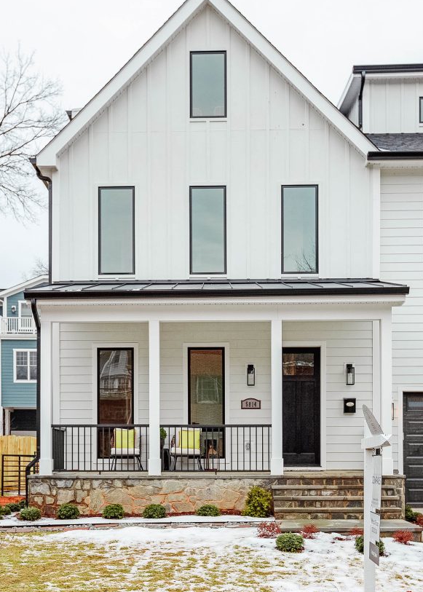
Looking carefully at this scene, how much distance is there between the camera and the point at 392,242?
13.0 m

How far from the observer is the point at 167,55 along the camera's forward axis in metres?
13.2

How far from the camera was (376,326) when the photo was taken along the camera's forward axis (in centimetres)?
1282

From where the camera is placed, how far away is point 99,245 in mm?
13156

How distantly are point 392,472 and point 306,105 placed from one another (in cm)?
687

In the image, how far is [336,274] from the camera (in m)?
12.9

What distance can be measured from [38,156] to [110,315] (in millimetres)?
3551

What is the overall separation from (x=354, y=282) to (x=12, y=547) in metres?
7.22

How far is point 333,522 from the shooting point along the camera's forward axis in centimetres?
1041

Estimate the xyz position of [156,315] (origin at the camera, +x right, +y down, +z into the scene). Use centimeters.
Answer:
(-94, 34, 1169)

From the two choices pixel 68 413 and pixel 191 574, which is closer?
pixel 191 574

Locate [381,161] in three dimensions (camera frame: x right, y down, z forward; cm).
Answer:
(315, -249, 1266)

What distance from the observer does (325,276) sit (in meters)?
12.9

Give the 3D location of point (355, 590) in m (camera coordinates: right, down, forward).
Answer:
(1.57, 3.22, 7.38)

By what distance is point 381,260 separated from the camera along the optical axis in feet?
42.5

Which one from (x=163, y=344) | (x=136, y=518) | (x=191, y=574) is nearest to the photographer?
(x=191, y=574)

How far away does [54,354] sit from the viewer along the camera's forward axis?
12926mm

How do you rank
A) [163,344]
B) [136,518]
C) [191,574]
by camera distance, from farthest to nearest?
[163,344] > [136,518] > [191,574]

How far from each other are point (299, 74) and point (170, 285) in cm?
462

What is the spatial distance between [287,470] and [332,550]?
3.18m

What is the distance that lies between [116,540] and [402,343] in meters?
6.39

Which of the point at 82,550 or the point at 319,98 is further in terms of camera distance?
the point at 319,98

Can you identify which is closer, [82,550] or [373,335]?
[82,550]
